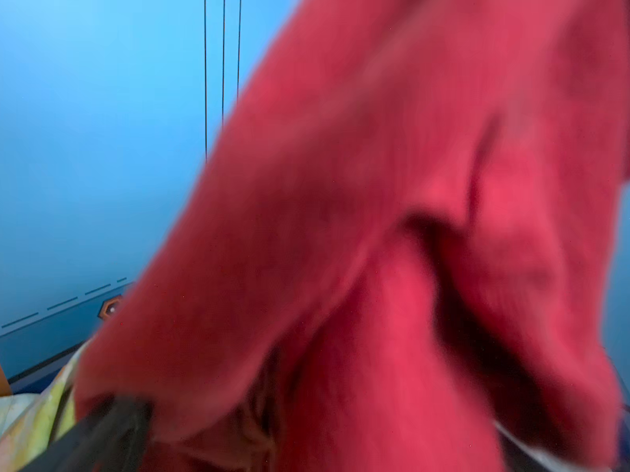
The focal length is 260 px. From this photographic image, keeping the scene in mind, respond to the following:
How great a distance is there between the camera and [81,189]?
0.313 meters

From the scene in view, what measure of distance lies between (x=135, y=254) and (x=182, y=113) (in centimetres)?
22.7

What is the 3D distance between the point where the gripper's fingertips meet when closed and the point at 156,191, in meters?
0.411

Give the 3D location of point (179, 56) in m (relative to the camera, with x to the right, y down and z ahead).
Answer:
(-0.202, -0.249, 0.368)

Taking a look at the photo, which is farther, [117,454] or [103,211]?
[103,211]

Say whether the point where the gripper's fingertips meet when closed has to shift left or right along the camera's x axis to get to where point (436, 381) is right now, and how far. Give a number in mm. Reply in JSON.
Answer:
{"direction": "right", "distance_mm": 36}

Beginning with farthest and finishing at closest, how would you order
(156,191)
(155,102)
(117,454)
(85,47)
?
(156,191) → (155,102) → (85,47) → (117,454)

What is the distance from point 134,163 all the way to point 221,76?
0.206 meters

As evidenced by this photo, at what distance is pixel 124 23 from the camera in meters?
0.299

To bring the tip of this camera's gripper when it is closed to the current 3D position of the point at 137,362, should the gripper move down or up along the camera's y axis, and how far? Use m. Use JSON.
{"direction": "up", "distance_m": 0.023}

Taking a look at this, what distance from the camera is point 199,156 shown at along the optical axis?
0.449m

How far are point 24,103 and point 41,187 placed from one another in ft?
0.284

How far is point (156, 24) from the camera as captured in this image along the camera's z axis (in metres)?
0.330

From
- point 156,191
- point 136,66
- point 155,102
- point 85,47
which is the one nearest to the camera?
point 85,47

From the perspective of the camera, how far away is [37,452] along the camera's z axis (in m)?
0.208

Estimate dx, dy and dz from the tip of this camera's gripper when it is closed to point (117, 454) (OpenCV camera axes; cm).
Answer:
(-3.3, -0.3, -3.8)

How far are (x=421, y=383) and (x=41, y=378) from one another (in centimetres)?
52.4

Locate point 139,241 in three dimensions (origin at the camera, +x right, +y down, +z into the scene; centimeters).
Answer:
(-28.7, 0.9, 40.3)

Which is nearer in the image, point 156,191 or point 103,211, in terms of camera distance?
point 103,211

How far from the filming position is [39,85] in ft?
0.825

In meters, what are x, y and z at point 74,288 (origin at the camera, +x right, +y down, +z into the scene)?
(-0.343, 0.070, 0.341)

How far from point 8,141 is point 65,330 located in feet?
0.810

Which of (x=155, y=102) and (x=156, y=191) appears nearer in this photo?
(x=155, y=102)

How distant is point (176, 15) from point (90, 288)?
0.390 metres

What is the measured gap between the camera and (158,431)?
6.2 centimetres

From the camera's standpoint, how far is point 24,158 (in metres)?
0.258

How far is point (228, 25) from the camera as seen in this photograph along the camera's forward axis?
16.45 inches
